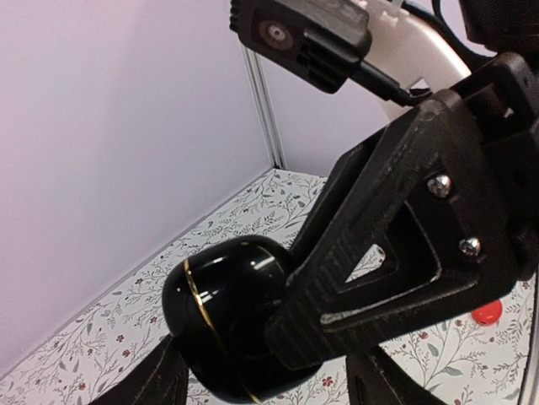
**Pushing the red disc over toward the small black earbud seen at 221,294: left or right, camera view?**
left

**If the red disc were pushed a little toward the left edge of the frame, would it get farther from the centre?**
no

